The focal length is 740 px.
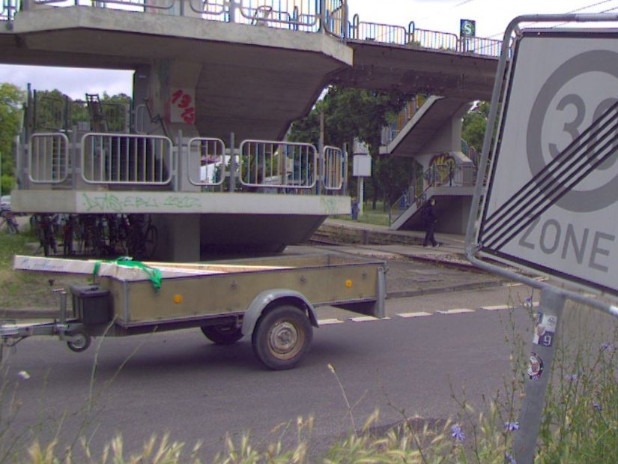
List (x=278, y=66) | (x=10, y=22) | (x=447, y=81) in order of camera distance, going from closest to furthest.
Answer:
(x=10, y=22)
(x=278, y=66)
(x=447, y=81)

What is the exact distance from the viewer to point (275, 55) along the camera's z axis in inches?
567

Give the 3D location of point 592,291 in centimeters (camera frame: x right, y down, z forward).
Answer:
(472, 95, 1186)

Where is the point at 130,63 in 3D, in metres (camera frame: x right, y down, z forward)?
(-5.38, -4.96, 23.13)

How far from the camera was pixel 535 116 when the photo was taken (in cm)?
250

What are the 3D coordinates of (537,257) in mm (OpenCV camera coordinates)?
(781, 85, 2450)

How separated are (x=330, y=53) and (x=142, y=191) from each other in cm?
433

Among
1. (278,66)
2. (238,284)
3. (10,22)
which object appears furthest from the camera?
(278,66)

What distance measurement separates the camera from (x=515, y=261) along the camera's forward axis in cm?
255

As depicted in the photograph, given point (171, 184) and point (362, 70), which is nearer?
point (171, 184)

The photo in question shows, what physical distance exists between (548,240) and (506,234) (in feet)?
0.60

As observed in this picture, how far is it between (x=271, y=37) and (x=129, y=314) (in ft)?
25.5

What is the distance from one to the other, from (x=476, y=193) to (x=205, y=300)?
4226mm

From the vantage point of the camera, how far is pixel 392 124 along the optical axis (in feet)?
134

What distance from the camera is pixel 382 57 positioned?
76.6 feet

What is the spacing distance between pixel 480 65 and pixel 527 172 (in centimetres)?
2340

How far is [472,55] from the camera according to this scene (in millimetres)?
23554

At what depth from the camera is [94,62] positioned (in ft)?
75.1

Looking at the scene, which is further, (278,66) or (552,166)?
(278,66)

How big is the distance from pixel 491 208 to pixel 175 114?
44.2 feet

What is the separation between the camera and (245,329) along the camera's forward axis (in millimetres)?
8023

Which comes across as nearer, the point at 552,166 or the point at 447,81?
the point at 552,166

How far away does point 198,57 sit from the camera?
49.1 ft
